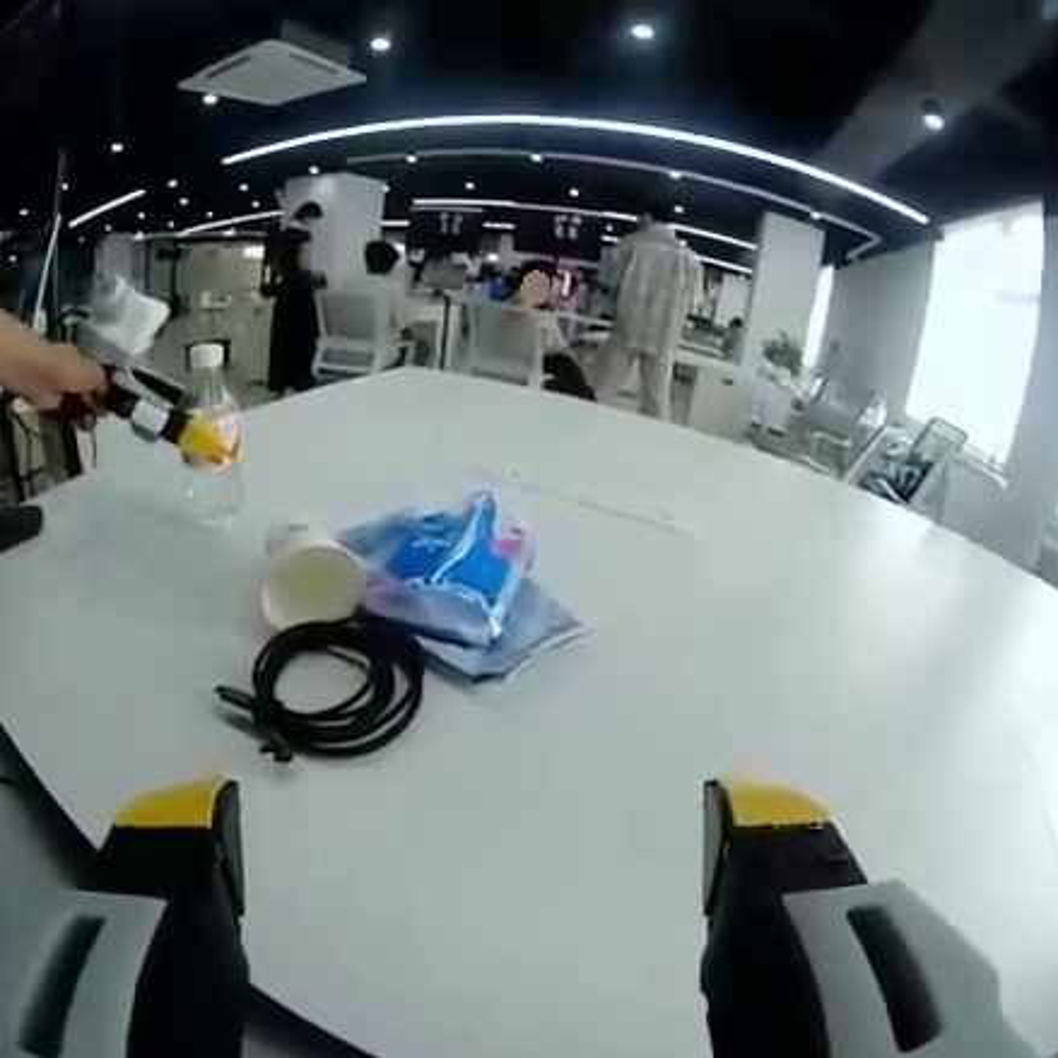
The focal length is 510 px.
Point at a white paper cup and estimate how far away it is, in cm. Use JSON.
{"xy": [314, 579], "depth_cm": 34.6}
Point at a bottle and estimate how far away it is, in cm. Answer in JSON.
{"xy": [208, 447], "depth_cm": 40.1}
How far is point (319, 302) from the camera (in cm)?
280.9
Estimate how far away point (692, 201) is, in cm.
420.7
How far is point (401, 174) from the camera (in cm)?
469.5
